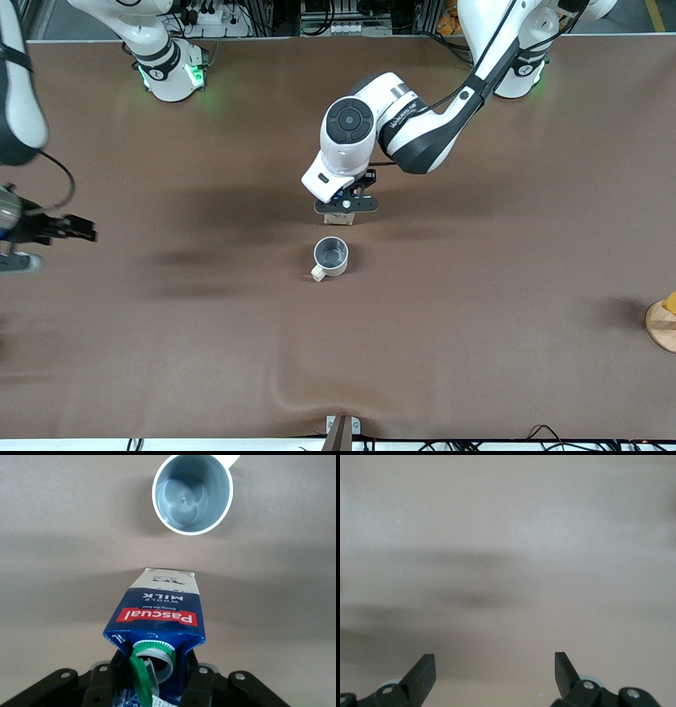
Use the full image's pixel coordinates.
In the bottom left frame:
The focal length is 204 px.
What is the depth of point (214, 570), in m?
0.325
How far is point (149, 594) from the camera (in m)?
0.186
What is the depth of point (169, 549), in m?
0.315
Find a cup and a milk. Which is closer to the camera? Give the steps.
Cup: at (192, 494), depth ≈ 28.9 cm
Milk: at (157, 612), depth ≈ 15.2 cm
Comparison: 15.2 < 28.9
Closer to the camera: milk
